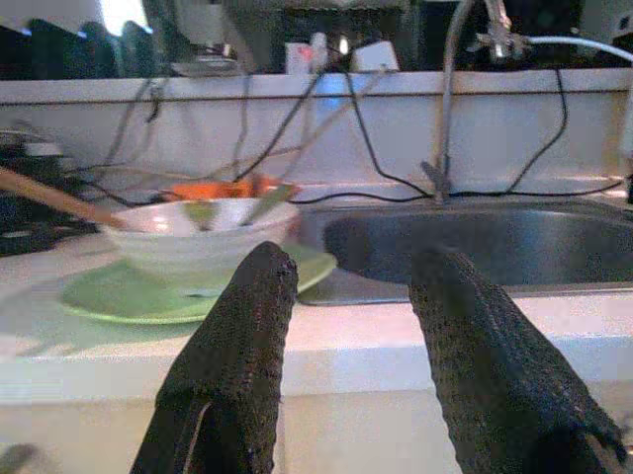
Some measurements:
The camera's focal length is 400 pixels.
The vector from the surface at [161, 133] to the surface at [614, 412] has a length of 735 mm.
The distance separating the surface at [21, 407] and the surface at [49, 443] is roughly 39 mm.
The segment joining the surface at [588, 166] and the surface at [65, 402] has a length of 895 mm.
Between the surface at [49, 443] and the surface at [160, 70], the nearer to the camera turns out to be the surface at [49, 443].
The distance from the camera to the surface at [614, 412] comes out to 284 mm.
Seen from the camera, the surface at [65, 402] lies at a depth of 268 mm.
